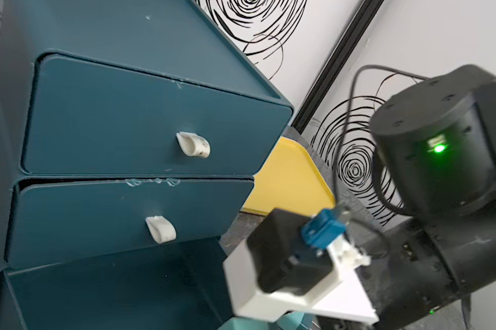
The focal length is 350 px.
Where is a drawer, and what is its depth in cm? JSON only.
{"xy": [109, 116], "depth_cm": 20.0}
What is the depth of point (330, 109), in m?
0.946
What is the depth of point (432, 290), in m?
0.209
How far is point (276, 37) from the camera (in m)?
0.786
